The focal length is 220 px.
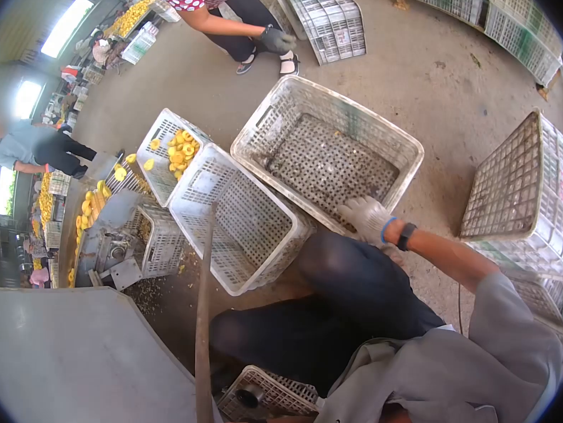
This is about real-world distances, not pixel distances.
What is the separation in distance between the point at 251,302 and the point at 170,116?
1118 mm

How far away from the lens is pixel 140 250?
118.0cm

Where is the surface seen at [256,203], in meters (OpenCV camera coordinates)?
(-0.116, -0.037, 0.993)

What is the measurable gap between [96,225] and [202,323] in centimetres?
72.5

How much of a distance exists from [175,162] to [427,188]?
1.285 meters

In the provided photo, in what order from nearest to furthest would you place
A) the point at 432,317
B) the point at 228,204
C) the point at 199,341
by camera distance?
1. the point at 199,341
2. the point at 432,317
3. the point at 228,204

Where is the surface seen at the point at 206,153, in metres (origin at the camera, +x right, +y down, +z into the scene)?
(-0.305, -0.239, 0.843)

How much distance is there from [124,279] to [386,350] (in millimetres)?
1018

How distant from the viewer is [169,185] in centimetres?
108.5

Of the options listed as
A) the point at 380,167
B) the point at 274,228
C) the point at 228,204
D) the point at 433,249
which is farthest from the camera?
the point at 228,204

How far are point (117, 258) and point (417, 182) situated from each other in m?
1.342

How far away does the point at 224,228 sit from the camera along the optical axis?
1.051 metres

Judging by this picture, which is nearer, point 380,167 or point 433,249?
point 433,249

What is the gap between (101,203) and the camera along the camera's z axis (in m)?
0.821

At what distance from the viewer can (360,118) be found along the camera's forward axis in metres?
0.631

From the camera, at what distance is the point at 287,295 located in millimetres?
872

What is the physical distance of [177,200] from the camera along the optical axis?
0.877 meters

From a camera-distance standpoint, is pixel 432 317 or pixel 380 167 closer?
pixel 432 317

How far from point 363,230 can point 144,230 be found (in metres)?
1.405

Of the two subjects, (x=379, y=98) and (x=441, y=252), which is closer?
(x=441, y=252)

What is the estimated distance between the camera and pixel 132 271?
0.807 m

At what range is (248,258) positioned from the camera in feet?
3.159

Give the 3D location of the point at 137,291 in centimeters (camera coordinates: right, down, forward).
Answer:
(-105.3, 58.9, 127.3)
